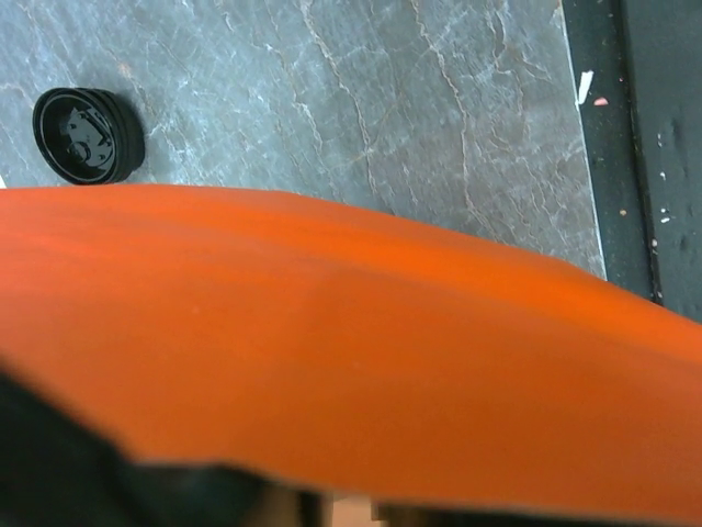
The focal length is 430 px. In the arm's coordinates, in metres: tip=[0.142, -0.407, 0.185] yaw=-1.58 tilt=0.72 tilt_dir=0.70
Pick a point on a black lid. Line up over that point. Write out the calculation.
Black lid: at (89, 134)
Where the gripper would land: (482, 215)
Gap right in the image ≈ -0.365 m
Gap up in the image ≈ 0.048 m
Image right, in the arm's axes = (cos(yaw), sin(yaw)) = (cos(-1.58), sin(-1.58)) = (-0.009, -1.000)
Image up, in the arm's axes = (-sin(yaw), cos(yaw)) = (1.000, -0.009)
Move = gap right · image right + gap up · image up = -0.365 · (-0.009, -1.000) + 0.048 · (1.000, -0.009) = (0.051, 0.365) m
Goal = tip + move = (0.142, -0.407) + (0.051, 0.365) = (0.193, -0.042) m
Distance to move = √(0.051² + 0.365²) = 0.369 m
Already lined up (within 0.02 m)? 0.369 ≥ 0.02, so no
